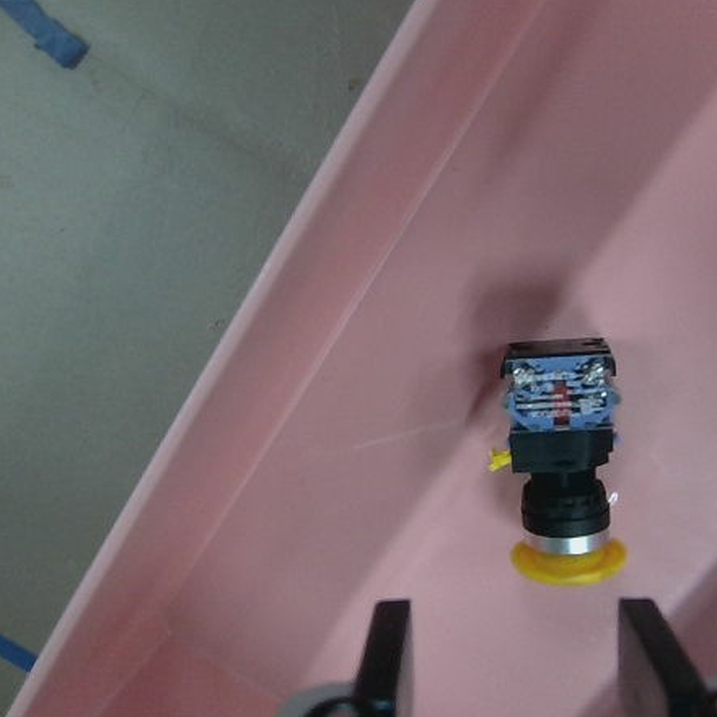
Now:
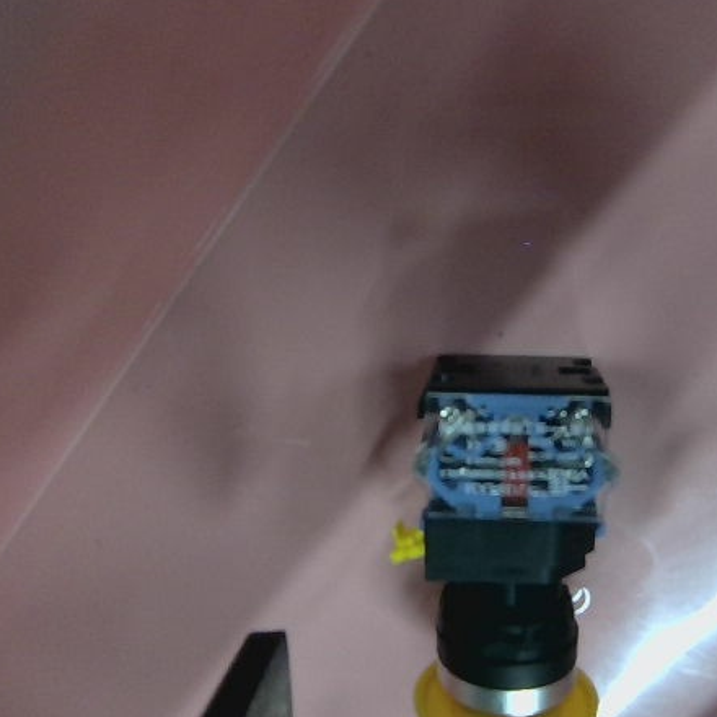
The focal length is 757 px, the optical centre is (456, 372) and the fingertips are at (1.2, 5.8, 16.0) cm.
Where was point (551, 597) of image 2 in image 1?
[589, 479]
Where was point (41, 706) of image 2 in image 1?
[264, 593]
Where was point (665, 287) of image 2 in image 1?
[644, 292]
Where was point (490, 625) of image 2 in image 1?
[554, 499]
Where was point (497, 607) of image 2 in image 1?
[557, 488]
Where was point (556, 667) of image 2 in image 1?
[596, 522]
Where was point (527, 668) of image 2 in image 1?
[578, 523]
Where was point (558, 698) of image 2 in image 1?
[599, 543]
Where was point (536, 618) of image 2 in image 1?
[581, 493]
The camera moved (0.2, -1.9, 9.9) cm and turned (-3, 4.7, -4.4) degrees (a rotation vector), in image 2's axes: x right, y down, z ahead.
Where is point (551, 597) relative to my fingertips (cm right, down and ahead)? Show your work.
Match in image 1: (589, 479)
Lens distortion: small
With the camera's turn undone = (589, 479) rotated by (3, -4.7, 4.4) degrees = (518, 445)
Shift in y = 445 - 597 = -152 px
Pixels from centre = 445 - 372 = 73 px
Depth = (focal length * move down - pixels from centre * move ahead) / shift = (757 * (-1.9) - 73 * 9.9) / (-152) = (-1438.3 - 722.7) / (-152) = -2161 / (-152) = 14.2 cm
Right of the camera = (x - centre x) * depth / focal length = (551 - 456) * 14.2 / 757 = 1.8 cm
Down from the camera = (y - centre y) * depth / focal length = (597 - 372) * 14.2 / 757 = 4.2 cm
Offset = (right, down, depth) - fingertips = (1.8, 4.2, 14.2) - (1.2, 5.8, 16.0) = (0.6, -1.6, -1.8) cm
If I closed now, would that point be between the fingertips? maybe
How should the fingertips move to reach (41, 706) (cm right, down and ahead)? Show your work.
Match in image 1: (264, 593)
Lens distortion: small
With the camera's turn undone = (264, 593) rotated by (3, -4.7, 4.4) degrees = (184, 538)
Shift in y = 538 - 706 = -168 px
Pixels from centre = 538 - 372 = 166 px
Depth = (focal length * move down - pixels from centre * move ahead) / shift = (757 * (-1.9) - 166 * 9.9) / (-168) = (-1438.3 - 1643.4) / (-168) = -3081.7 / (-168) = 18.3 cm
Right of the camera = (x - centre x) * depth / focal length = (41 - 456) * 18.3 / 757 = -10.0 cm
Down from the camera = (y - centre y) * depth / focal length = (706 - 372) * 18.3 / 757 = 8.1 cm
Offset = (right, down, depth) - fingertips = (-10.0, 8.1, 18.3) - (1.2, 5.8, 16.0) = (-11.2, 2.3, 2.3) cm
If I closed now, would that point be between the fingertips? no
